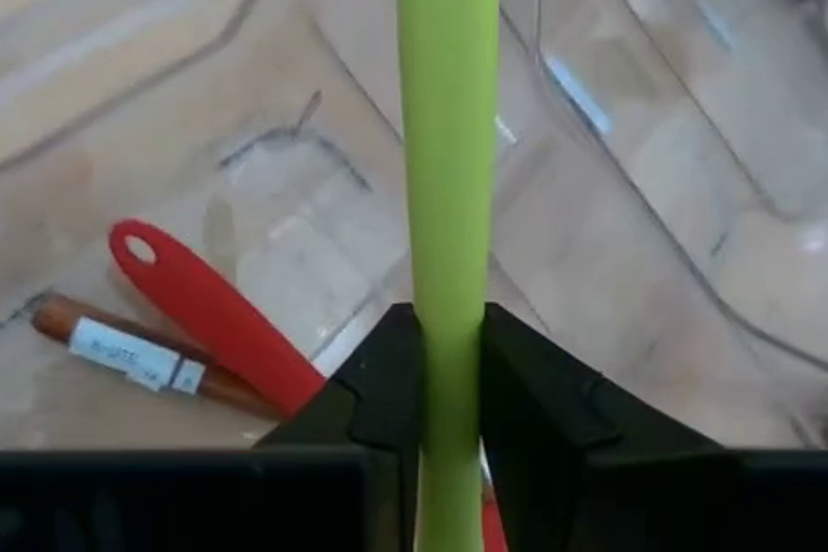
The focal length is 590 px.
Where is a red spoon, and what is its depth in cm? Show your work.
Location: (209, 324)
Endpoints: (192, 335), (234, 287)
Size in the image = sqrt((234 - 192)^2 + (335 - 287)^2) = 64 px
True size: about 1.8 cm
Distance = focal length * true size / size in the image = 590 * 1.8 / 64 = 16.6 cm
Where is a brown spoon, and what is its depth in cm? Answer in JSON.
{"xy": [97, 339], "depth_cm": 16.2}
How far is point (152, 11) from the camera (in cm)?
20.7
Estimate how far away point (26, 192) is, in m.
0.174
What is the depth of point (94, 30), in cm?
19.6
